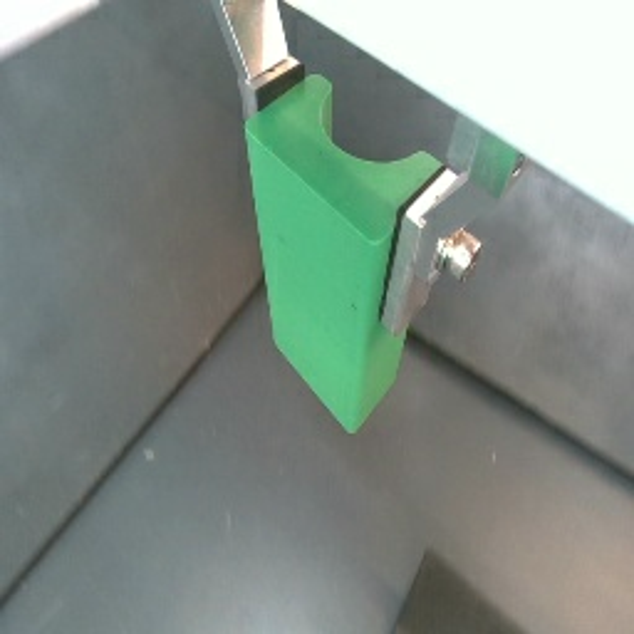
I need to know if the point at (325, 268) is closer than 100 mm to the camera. no
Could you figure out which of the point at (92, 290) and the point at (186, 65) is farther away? the point at (186, 65)
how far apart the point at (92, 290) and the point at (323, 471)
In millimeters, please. 195 mm
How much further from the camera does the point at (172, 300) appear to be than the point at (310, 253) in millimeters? 170 mm
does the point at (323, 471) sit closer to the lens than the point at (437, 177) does no
